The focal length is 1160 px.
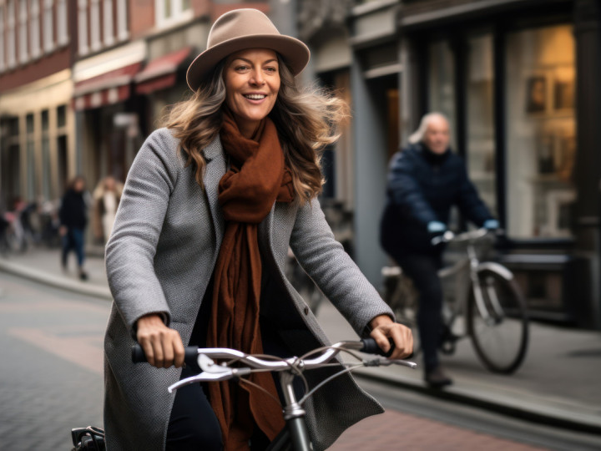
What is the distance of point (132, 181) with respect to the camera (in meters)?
3.10

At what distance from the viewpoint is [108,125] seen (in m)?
28.2

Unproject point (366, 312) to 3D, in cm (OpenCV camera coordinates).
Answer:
(18, 23, 314)

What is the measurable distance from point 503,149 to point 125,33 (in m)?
15.8

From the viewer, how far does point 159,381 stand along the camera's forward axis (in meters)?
3.03

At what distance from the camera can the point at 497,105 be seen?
42.5 feet

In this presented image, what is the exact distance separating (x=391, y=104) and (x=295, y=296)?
43.8 ft

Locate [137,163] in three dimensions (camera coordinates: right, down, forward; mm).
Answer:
(-440, -168, 3132)

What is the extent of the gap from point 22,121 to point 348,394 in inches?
1341

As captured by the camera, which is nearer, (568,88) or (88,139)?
(568,88)

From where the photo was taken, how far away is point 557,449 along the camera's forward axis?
606 centimetres

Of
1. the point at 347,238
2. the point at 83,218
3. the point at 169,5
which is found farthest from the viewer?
the point at 169,5

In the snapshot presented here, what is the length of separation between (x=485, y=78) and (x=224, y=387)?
35.1 ft

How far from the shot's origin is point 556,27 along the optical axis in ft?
39.5

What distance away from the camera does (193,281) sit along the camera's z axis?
3.10 metres

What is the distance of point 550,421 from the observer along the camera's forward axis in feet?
22.0

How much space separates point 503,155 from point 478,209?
5.15 metres

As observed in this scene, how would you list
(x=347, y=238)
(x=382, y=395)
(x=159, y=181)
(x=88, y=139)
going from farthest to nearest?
(x=88, y=139) > (x=347, y=238) > (x=382, y=395) > (x=159, y=181)

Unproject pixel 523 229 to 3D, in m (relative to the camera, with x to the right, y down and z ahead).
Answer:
(2.41, 0.04, 12.57)

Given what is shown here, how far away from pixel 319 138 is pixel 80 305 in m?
12.0

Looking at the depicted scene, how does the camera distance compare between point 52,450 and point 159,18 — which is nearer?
point 52,450

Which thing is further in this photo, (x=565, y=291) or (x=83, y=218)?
(x=83, y=218)

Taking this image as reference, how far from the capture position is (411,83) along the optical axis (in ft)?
47.4
